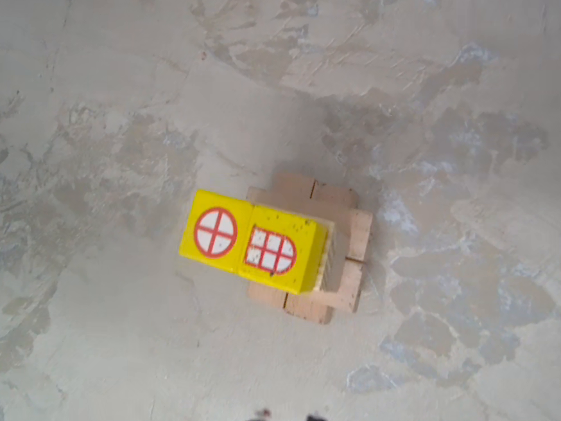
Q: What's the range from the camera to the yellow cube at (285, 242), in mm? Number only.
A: 177
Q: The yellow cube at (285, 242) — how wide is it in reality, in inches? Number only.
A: 1.3
